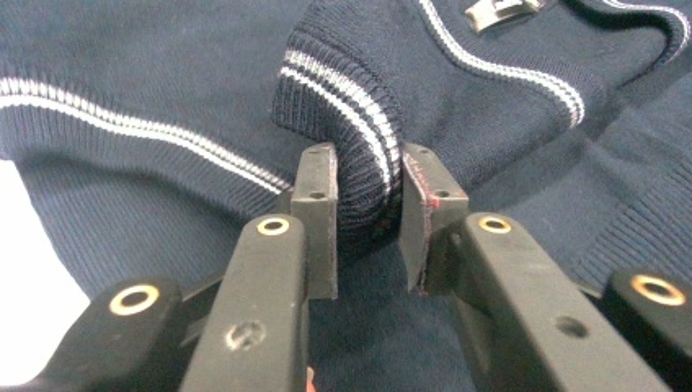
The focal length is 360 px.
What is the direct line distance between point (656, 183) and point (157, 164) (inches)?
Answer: 9.0
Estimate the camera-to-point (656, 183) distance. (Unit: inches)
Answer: 6.8
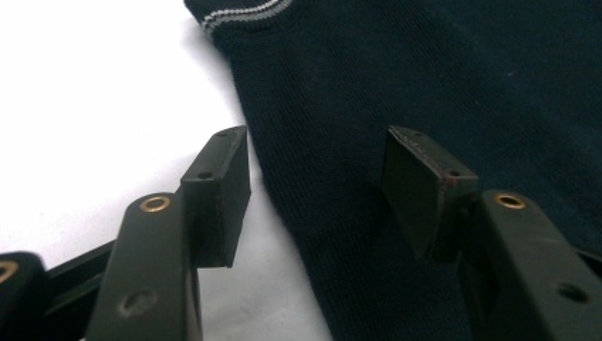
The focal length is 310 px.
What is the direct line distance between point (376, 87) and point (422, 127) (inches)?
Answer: 1.1
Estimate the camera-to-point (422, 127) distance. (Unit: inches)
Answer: 5.4
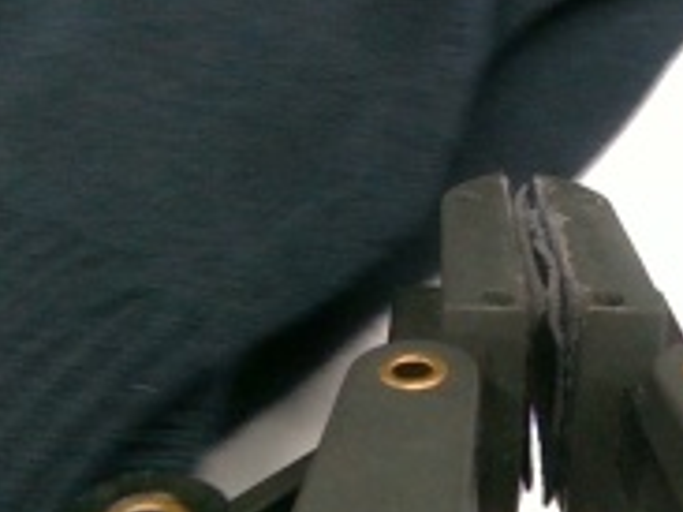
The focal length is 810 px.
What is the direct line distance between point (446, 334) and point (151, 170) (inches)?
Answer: 3.0
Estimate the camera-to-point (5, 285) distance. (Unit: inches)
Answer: 5.6
